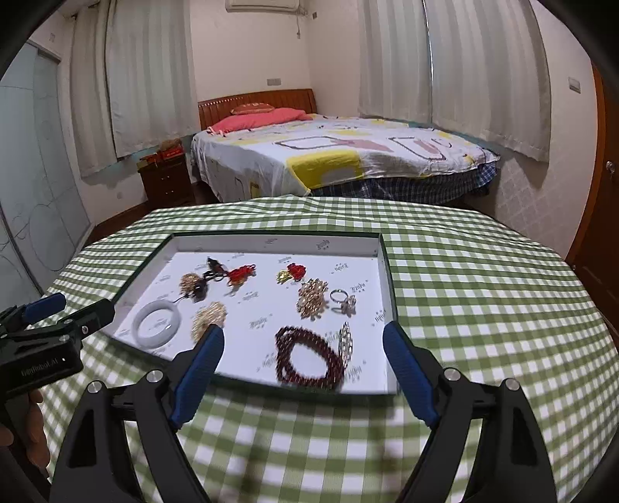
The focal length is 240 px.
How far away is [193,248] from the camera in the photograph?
361mm

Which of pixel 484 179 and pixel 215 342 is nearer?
pixel 215 342

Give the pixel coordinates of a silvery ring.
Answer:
(339,296)

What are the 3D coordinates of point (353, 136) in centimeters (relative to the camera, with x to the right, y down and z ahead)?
(21.3, -53.8, 86.8)

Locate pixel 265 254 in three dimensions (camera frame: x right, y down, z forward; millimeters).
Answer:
(-52, -15, 337)

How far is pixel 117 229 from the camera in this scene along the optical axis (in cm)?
176.8

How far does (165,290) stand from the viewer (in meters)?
0.292

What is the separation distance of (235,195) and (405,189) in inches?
27.36

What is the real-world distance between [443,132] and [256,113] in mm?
1601

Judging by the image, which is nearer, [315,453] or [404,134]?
[315,453]

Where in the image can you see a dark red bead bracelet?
(310,358)

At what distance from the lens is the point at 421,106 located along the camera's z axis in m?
1.274

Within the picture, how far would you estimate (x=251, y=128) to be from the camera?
175.8 centimetres

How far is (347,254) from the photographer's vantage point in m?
0.317

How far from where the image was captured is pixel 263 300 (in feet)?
0.874

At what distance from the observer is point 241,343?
0.222m

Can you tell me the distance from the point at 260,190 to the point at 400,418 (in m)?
0.679

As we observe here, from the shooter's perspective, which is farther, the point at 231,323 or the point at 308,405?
the point at 231,323

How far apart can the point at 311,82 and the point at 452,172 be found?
2.377 meters
